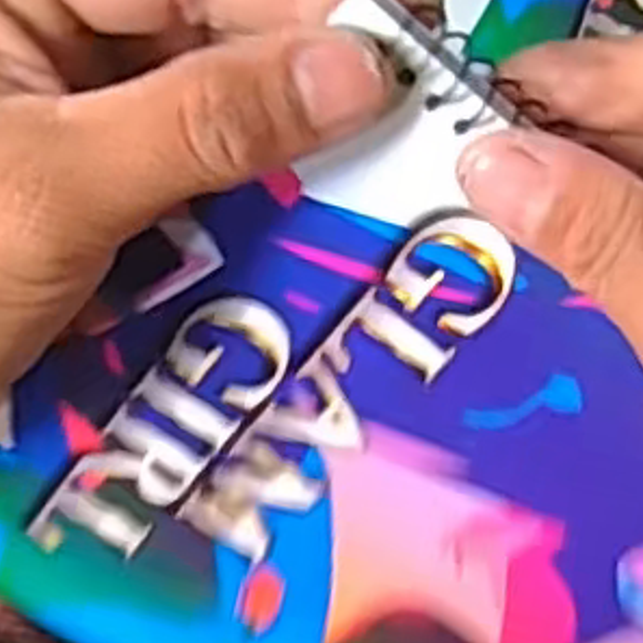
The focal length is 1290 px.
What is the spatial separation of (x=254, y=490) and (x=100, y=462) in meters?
0.03

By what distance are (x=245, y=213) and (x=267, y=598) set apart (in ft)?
0.31

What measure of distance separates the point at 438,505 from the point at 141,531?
6.0 centimetres

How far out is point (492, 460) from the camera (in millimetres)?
252

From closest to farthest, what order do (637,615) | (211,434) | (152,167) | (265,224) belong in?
(152,167) < (265,224) < (211,434) < (637,615)

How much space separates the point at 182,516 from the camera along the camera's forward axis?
25.9 cm

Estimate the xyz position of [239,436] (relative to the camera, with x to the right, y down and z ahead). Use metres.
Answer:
(-0.016, 0.022, 0.248)

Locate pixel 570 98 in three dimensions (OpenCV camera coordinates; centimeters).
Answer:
(4.1, -3.6, 20.8)

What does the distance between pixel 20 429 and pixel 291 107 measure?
9.4cm

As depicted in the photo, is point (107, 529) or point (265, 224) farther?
point (107, 529)

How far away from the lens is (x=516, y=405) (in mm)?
241

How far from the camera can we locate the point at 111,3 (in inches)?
8.08

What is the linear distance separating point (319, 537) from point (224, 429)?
0.106 feet

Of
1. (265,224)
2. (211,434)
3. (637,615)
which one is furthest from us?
(637,615)

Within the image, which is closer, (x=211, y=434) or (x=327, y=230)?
(x=327, y=230)

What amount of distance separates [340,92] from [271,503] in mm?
95

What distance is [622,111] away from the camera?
20.6 centimetres

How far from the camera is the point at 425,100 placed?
0.670ft

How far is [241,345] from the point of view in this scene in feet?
0.77

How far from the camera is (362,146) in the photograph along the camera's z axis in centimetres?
21.0

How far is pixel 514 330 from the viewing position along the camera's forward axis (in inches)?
9.08

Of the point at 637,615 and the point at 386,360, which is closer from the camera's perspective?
the point at 386,360

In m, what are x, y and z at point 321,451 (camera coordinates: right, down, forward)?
(0.000, 0.025, 0.249)
